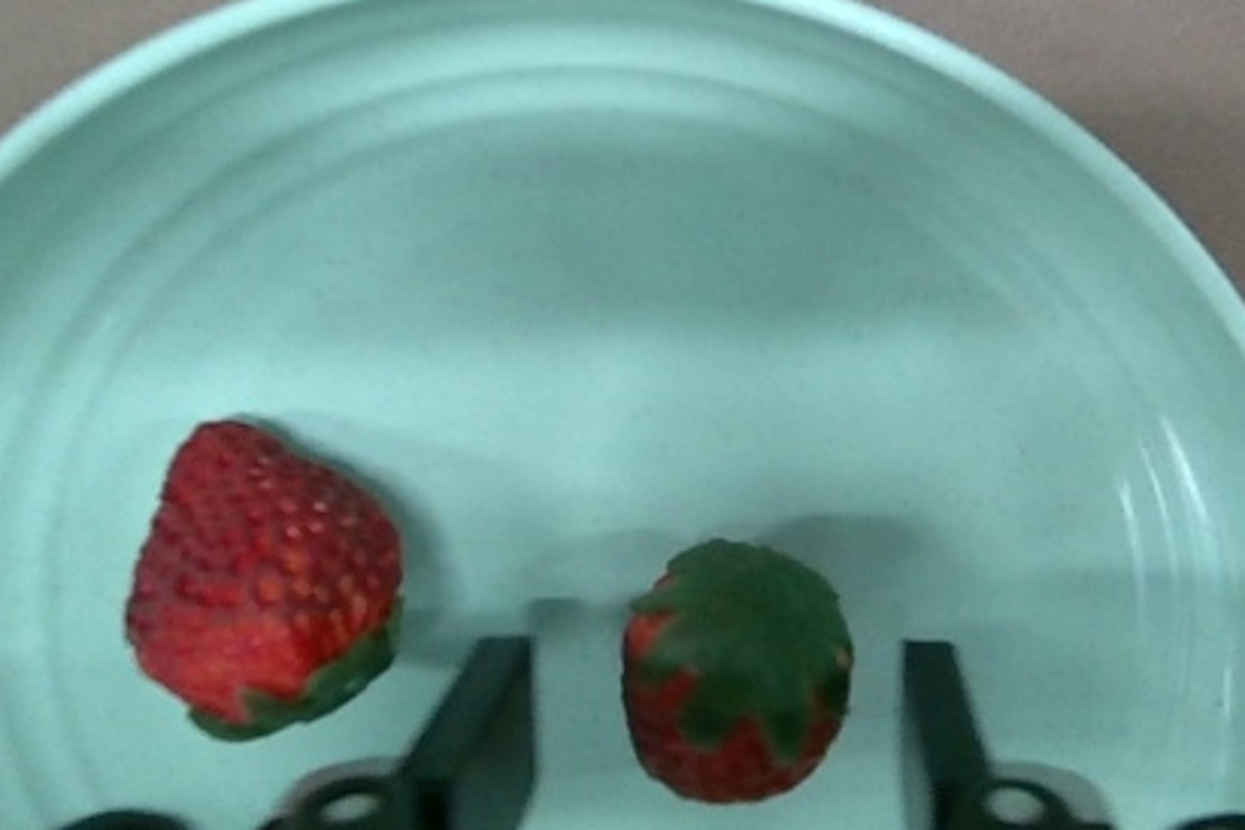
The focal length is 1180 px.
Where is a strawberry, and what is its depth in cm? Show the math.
Location: (265, 601)
Edges: (220, 737), (315, 463)
Apparent size = sqrt((315 - 220)^2 + (737 - 463)^2) = 290 px
Actual size ≈ 3.4 cm
Distance from the camera = focal length * actual size / apparent size = 1180 * 3.4 / 290 = 13.8 cm
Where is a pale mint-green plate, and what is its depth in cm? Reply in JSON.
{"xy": [634, 252], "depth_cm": 15.6}
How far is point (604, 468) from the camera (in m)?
0.16
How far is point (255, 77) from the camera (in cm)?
13.6
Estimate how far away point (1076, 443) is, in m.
0.16
